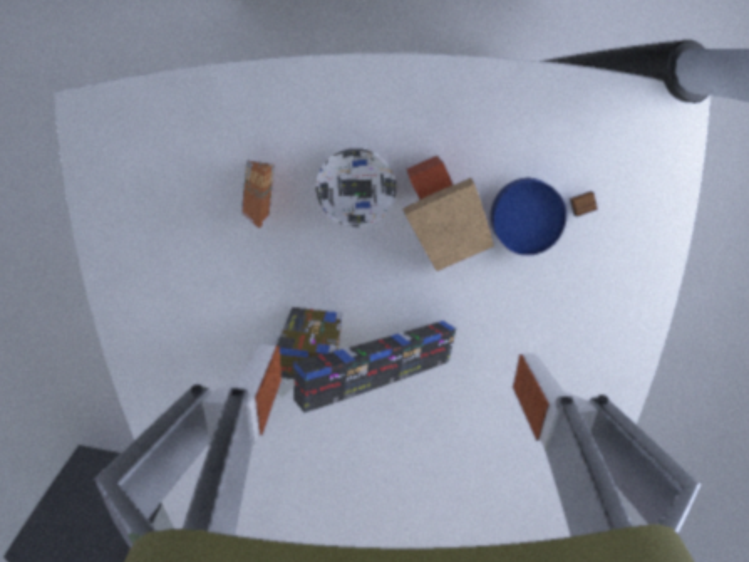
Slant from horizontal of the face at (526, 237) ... 0 deg
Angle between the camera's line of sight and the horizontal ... 67 deg
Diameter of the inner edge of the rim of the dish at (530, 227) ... 10cm
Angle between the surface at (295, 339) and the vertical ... 0 deg
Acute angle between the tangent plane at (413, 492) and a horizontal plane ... 0 deg
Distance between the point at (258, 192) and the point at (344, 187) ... 11cm
